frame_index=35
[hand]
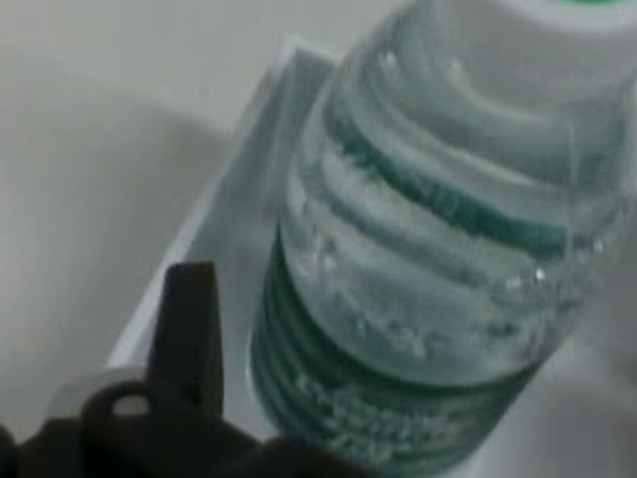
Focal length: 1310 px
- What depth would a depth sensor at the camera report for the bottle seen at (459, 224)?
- 0.203 m
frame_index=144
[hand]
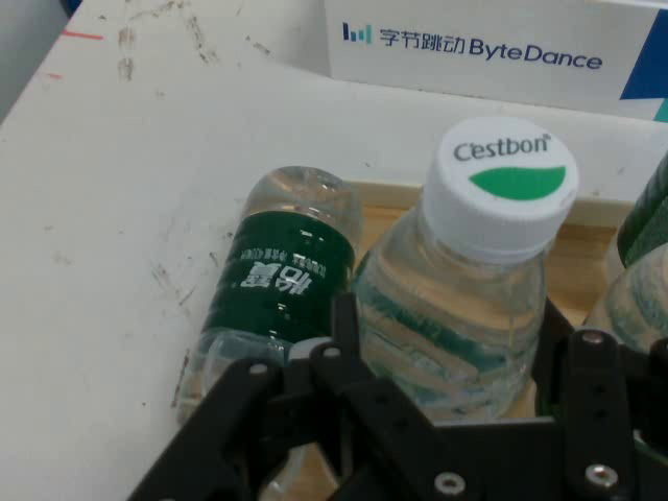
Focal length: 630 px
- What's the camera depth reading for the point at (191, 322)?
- 0.333 m
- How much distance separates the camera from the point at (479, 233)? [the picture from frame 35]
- 0.204 m
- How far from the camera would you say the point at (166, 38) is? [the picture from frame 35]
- 0.381 m
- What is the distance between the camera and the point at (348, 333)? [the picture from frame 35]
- 0.234 m
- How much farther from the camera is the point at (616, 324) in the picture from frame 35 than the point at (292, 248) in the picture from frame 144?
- 0.052 m
